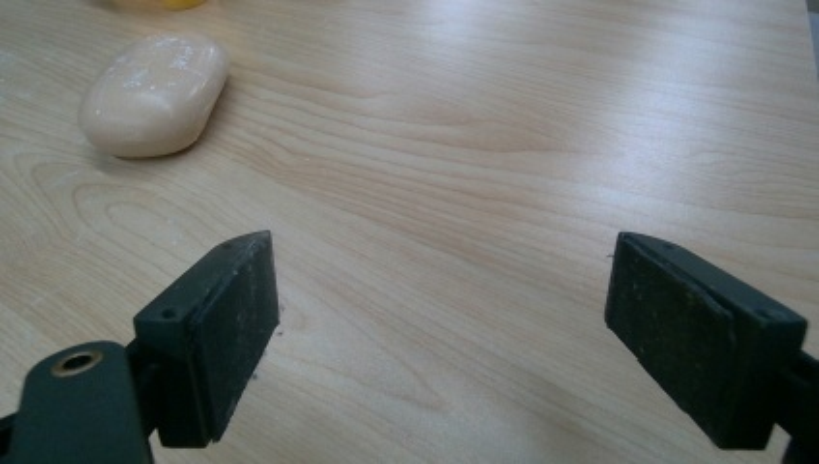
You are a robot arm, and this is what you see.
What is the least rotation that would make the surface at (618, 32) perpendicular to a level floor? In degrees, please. approximately 90 deg
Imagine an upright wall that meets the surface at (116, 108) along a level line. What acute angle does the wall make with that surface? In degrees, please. approximately 67 deg
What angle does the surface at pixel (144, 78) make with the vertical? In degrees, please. approximately 86 deg
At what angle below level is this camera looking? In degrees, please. approximately 49 deg
